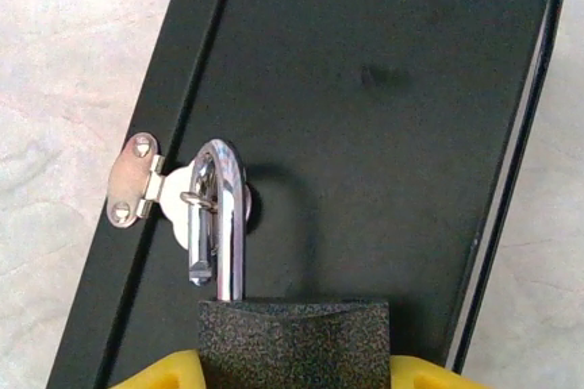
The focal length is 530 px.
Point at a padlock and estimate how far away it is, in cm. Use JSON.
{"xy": [295, 369], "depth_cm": 8.2}
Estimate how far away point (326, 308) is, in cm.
8.4
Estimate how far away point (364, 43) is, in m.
0.124
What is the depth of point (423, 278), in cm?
10.5
